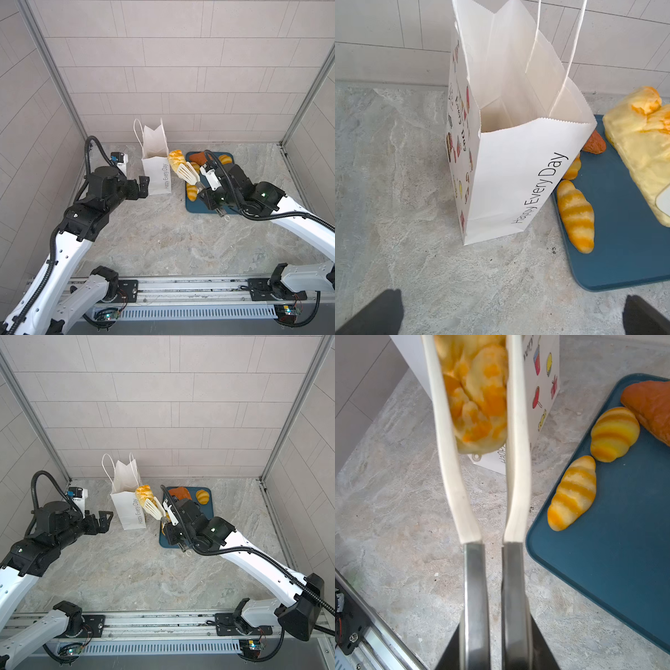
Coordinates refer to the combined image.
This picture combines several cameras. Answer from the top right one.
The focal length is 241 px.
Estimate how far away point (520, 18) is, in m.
0.308
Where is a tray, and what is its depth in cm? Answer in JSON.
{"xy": [628, 251], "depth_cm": 46.4}
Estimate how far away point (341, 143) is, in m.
0.450
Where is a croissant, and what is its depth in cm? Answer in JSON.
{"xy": [576, 218], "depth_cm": 43.9}
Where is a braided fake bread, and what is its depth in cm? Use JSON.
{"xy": [646, 147], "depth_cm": 18.0}
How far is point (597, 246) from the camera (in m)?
0.455
